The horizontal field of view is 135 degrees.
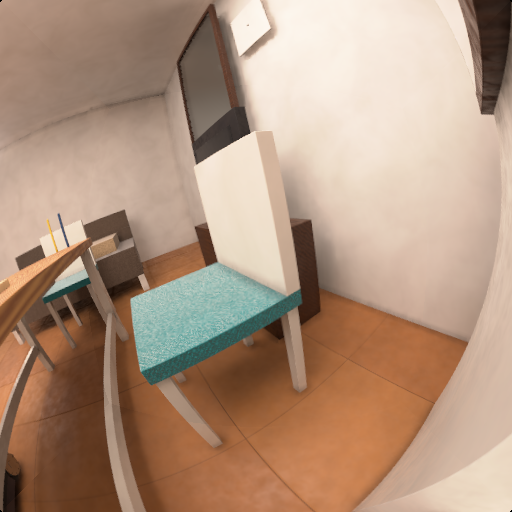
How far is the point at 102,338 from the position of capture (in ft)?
4.31

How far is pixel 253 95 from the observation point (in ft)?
4.10

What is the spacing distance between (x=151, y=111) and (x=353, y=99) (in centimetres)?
335.2

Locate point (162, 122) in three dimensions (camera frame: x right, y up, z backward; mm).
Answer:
(-1534, 2190, -2872)

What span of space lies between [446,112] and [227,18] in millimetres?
1807

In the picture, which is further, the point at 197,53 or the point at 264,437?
the point at 197,53

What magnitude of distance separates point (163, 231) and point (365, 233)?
3082 millimetres

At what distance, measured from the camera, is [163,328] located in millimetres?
531

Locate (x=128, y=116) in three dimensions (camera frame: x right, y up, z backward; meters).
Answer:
(-2.027, 2.218, -2.539)

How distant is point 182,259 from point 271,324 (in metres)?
2.06

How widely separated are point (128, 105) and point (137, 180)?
1.33 meters

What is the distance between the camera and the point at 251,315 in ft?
1.71

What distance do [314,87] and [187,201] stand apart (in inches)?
113.95

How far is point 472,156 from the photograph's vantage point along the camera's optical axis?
1.445 feet

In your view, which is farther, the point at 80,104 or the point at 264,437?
the point at 80,104

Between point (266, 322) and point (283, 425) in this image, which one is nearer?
point (266, 322)

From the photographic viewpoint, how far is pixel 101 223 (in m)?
2.34

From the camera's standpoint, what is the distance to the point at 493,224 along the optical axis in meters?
0.45

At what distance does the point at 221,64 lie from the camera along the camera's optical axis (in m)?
1.14

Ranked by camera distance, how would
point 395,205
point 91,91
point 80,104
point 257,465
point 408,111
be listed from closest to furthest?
point 257,465 → point 408,111 → point 395,205 → point 91,91 → point 80,104

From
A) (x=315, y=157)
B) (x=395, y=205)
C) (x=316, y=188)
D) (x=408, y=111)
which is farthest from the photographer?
(x=316, y=188)

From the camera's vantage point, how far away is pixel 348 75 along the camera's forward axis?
0.70m

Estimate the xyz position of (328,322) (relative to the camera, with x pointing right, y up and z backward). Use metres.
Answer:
(0.397, -0.364, -1.108)
